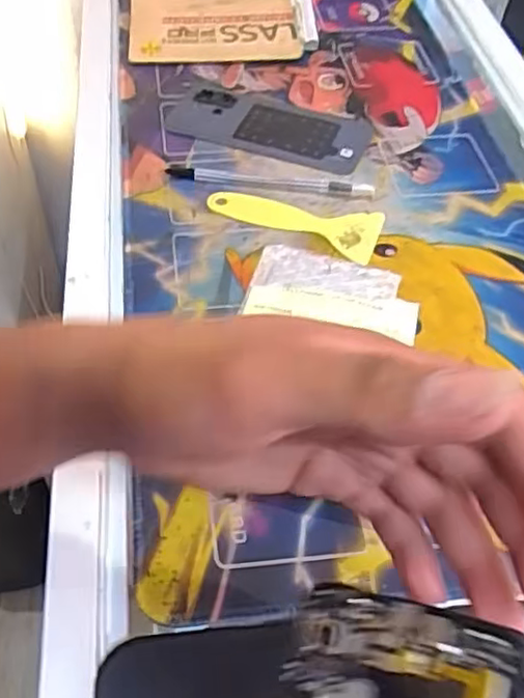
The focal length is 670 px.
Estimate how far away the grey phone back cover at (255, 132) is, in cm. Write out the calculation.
Edges: (171, 106), (366, 151)
Real span across the line of sight ~ 16.5 cm
Apparent span = sqrt((366 - 171)**2 + (151 - 106)**2) = 200 px
Depth = focal length * real span / apparent span = 670 * 16.5 / 200 = 55.3 cm
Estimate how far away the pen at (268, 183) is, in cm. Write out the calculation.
Edges: (164, 172), (374, 193)
Real span across the line of sight ~ 16.0 cm
Apparent span = sqrt((374 - 164)**2 + (193 - 172)**2) = 211 px
Depth = focal length * real span / apparent span = 670 * 16.0 / 211 = 50.8 cm
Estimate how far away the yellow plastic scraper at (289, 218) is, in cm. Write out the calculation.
Edges: (207, 208), (381, 233)
Real span across the line of sight ~ 12.8 cm
Apparent span = sqrt((381 - 207)**2 + (233 - 208)**2) = 176 px
Depth = focal length * real span / apparent span = 670 * 12.8 / 176 = 48.7 cm
